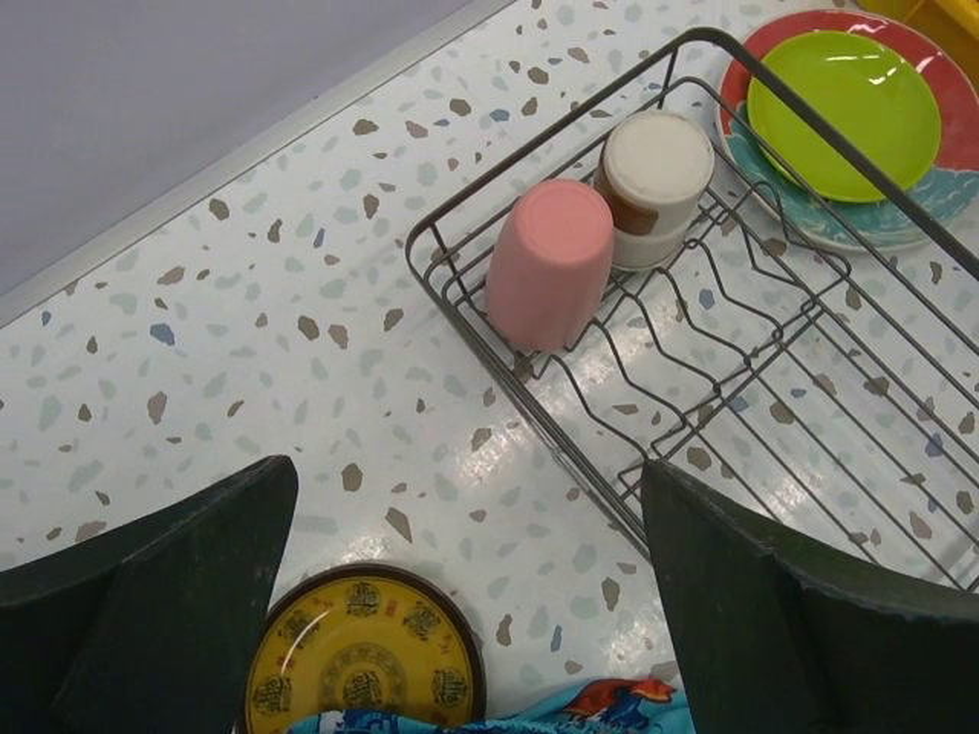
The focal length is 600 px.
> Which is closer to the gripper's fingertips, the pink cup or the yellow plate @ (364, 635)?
pink cup
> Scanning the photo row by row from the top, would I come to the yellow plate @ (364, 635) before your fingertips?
no
